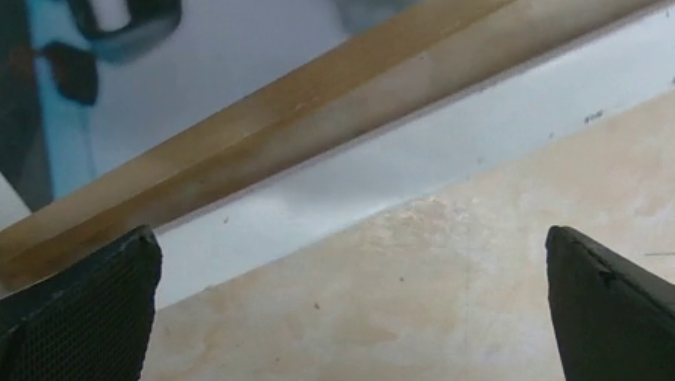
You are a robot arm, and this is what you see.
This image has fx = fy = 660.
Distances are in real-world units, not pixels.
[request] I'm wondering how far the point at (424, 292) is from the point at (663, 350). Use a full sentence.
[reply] The distance from the point at (663, 350) to the point at (424, 292) is 12.1 centimetres.
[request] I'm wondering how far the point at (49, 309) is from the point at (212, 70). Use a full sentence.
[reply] The distance from the point at (212, 70) to the point at (49, 309) is 9.7 centimetres.
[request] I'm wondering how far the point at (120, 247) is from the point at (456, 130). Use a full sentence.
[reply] The distance from the point at (456, 130) to the point at (120, 247) is 9.8 centimetres.
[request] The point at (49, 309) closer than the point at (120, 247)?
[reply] Yes.
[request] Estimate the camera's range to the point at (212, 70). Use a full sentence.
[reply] The camera is separated from the point at (212, 70) by 18.0 centimetres.
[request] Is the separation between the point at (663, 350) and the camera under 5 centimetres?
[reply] No.
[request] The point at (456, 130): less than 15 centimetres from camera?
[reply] No.
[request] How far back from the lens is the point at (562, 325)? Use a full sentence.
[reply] Along the camera's viewing axis, the point at (562, 325) is 13.6 centimetres out.
